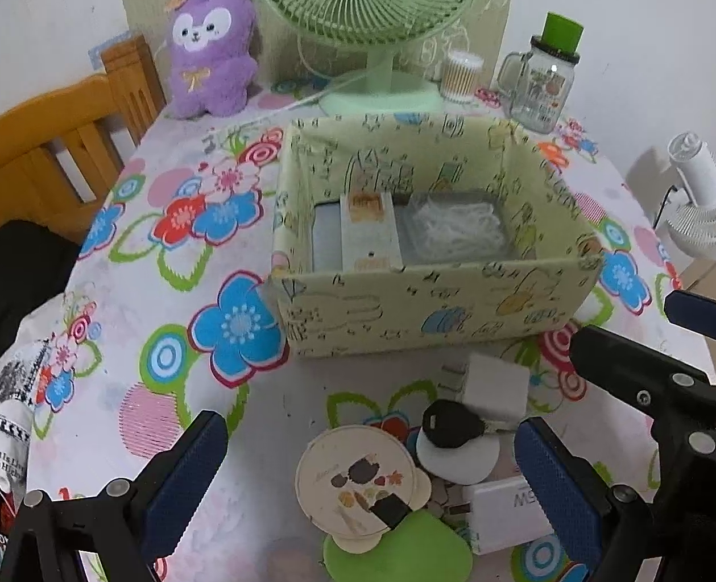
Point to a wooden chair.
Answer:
(36,157)

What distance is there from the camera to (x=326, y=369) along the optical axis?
0.782 feet

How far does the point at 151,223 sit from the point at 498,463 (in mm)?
383

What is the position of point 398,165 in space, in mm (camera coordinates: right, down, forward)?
(33, -105, 277)

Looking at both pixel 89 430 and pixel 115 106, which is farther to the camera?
pixel 115 106

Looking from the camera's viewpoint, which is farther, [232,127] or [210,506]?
[232,127]

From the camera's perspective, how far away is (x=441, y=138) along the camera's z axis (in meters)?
0.259

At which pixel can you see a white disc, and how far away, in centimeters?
(459,461), 19.0 centimeters

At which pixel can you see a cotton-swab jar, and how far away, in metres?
(462, 77), 0.426 metres

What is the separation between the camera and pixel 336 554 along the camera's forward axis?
6.54 inches

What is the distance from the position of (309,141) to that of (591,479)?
10.58 inches

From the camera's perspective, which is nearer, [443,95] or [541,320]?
[541,320]

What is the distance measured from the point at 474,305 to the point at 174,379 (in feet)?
0.708

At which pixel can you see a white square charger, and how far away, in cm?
(496,387), 20.9 cm

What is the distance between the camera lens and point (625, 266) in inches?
11.86

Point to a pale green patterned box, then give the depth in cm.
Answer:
[439,299], 18.1 cm

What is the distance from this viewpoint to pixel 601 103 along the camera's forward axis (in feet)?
1.647

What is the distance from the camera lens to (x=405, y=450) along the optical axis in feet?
0.649

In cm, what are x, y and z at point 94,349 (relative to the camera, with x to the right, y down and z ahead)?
(-23.3, 4.6, 24.0)

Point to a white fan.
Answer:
(712, 208)

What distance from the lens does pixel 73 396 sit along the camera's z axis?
215 millimetres

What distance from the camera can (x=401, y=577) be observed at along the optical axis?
0.516ft

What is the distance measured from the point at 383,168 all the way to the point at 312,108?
235 millimetres
